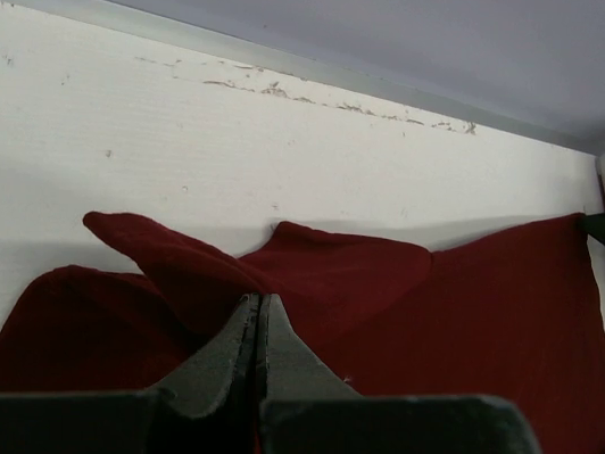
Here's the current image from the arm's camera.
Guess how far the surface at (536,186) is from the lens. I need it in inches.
19.7
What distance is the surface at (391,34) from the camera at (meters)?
0.335
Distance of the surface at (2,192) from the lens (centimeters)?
19.8
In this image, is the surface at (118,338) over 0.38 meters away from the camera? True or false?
False.
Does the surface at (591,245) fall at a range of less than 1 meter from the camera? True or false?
True.
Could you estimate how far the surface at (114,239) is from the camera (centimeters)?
20.0
